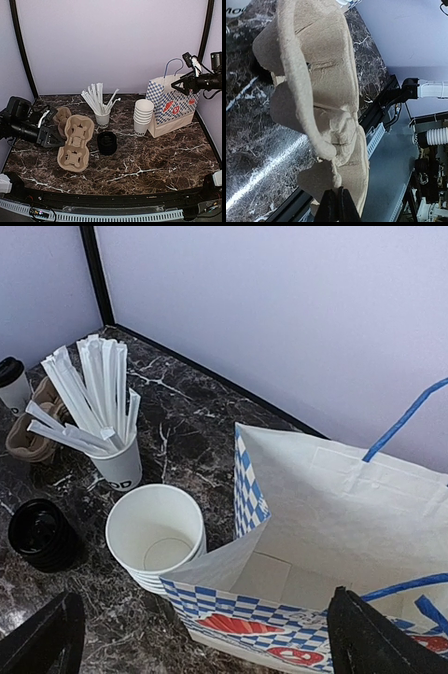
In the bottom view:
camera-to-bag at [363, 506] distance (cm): 25.1
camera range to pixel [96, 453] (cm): 42.4
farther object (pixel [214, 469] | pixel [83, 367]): pixel [214, 469]
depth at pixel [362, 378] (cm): 47.6
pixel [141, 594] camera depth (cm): 40.8
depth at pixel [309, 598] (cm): 40.2
